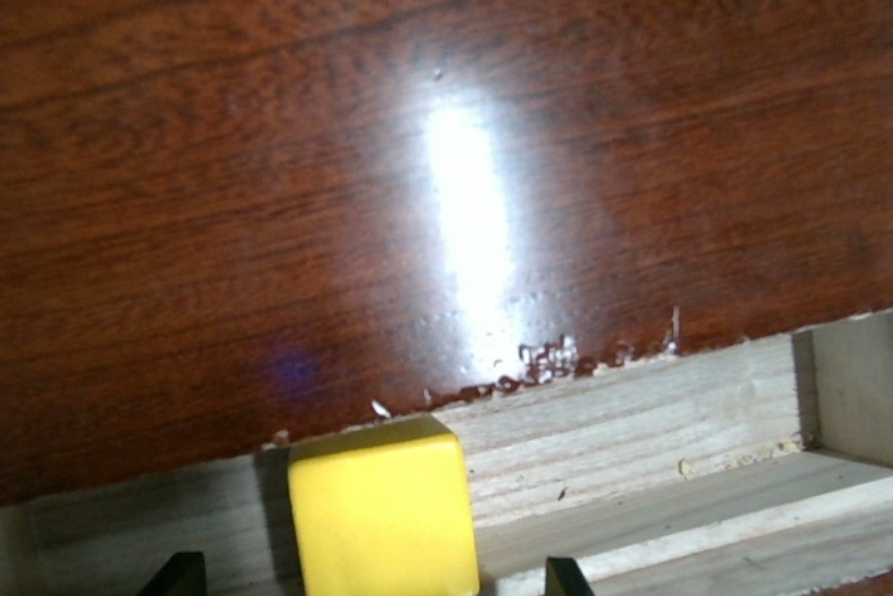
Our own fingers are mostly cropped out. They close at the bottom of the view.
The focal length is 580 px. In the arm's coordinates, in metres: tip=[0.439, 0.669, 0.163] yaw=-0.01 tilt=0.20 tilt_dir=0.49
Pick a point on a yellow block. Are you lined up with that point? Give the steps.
Yellow block: at (380, 493)
Where the gripper would land: (380, 571)
Error right in the image ≈ 0.001 m
Error up in the image ≈ 0.022 m
Image right, in the arm's axes = (cos(yaw), sin(yaw)) = (cos(-0.01), sin(-0.01)) = (1.000, -0.010)
Image up, in the arm's axes = (-sin(yaw), cos(yaw)) = (0.010, 1.000)
Move = error right × image right + error up × image up = 0.001 × (1.000, -0.010) + 0.022 × (0.010, 1.000) = (0.001, 0.022) m
Goal = tip + move = (0.439, 0.669) + (0.001, 0.022) = (0.440, 0.691) m
Distance to move = √(0.001² + 0.022²) = 0.022 m
Lined up (within 0.02 m)? 0.022 ≥ 0.02, so no
